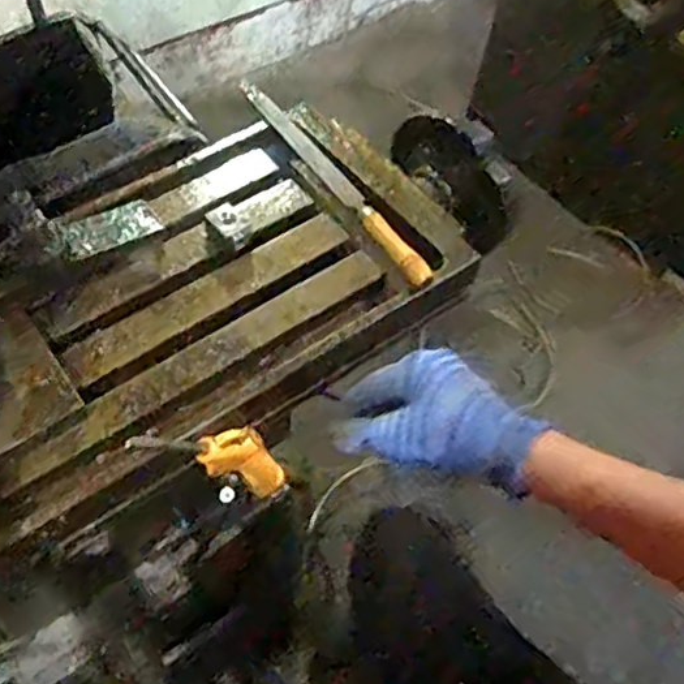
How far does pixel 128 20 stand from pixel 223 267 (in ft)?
4.633

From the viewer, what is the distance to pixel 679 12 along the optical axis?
1.149 metres

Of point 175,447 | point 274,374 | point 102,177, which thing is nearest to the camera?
point 175,447

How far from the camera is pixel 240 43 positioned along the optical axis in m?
1.984

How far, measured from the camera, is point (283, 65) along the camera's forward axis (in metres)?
2.152

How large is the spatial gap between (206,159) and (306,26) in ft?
5.305

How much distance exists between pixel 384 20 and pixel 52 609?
207.8 centimetres

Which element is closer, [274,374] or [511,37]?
[274,374]

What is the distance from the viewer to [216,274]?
0.589 m

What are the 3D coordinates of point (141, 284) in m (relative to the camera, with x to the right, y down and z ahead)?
(-0.164, -0.048, 0.576)

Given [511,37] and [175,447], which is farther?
[511,37]

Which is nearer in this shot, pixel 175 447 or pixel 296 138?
pixel 175 447

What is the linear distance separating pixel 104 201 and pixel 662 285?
1150mm

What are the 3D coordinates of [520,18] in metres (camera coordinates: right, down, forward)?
(0.415, -0.783, 1.790)

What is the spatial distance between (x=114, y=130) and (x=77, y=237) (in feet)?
0.474

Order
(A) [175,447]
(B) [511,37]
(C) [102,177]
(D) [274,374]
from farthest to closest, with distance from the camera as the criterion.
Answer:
1. (B) [511,37]
2. (C) [102,177]
3. (D) [274,374]
4. (A) [175,447]

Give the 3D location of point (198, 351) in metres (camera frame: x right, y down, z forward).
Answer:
(-0.110, 0.005, 0.545)

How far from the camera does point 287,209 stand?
621 mm

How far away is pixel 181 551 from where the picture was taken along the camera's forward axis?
2.079ft

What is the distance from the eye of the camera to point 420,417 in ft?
1.541

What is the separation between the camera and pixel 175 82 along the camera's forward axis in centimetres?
190.7

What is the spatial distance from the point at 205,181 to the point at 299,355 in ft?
0.632

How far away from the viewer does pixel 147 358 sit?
54.0cm
